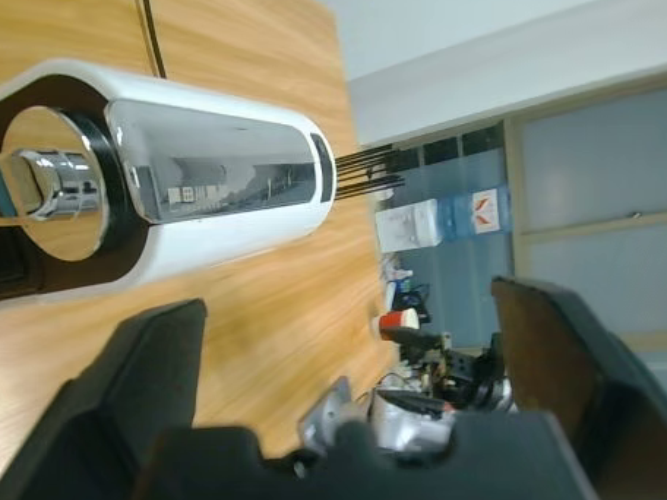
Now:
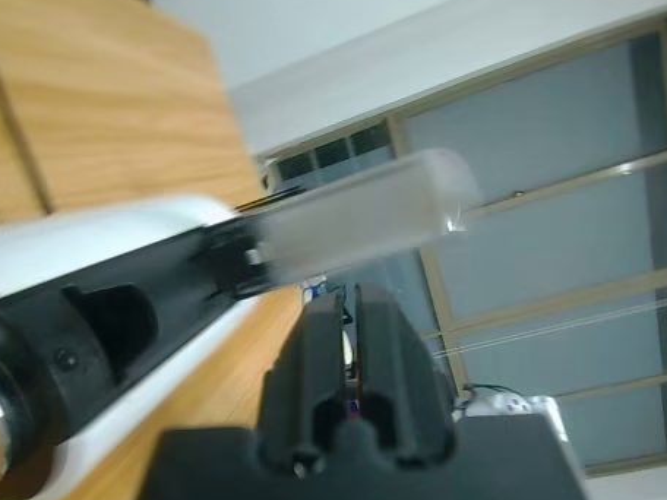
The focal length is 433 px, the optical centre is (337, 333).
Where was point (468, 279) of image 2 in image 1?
hidden
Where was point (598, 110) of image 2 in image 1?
out of view
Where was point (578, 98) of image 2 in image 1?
out of view
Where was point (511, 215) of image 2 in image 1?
[623, 237]
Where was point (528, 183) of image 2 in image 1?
[649, 205]
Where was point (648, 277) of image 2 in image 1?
out of view
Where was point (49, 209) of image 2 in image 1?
hidden
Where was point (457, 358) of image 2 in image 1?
hidden
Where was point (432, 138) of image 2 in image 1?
[547, 145]
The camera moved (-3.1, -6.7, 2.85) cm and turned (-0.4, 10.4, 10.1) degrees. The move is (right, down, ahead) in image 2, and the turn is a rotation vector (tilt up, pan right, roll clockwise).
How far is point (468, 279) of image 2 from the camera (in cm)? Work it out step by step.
Match in image 1: hidden, so can't triangulate
Depth ≈ 252.0 cm
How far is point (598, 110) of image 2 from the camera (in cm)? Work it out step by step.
Match in image 1: out of view, so can't triangulate
Depth ≈ 211.4 cm
